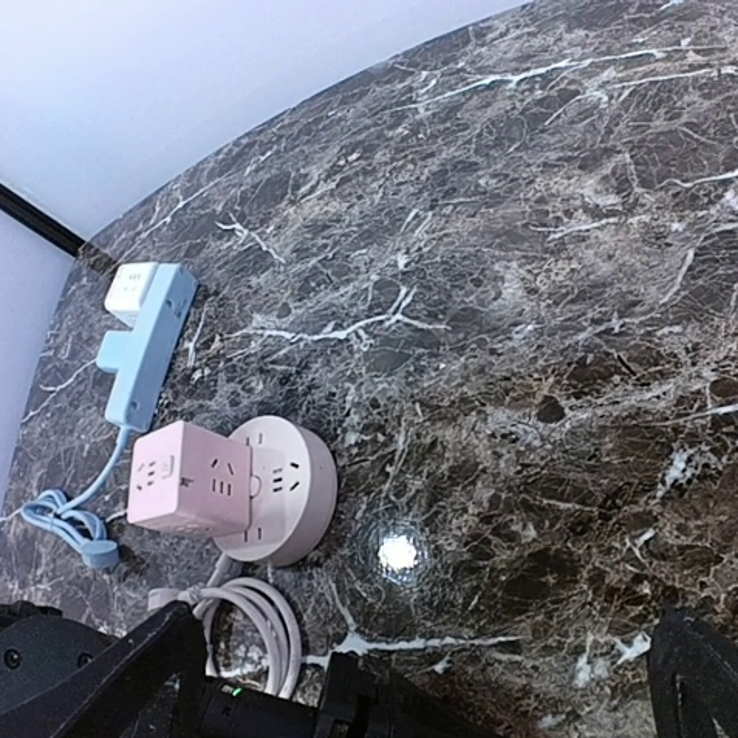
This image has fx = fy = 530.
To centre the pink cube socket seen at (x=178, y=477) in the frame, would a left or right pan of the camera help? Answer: Left.
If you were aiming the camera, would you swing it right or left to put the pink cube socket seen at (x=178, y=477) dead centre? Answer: Left.
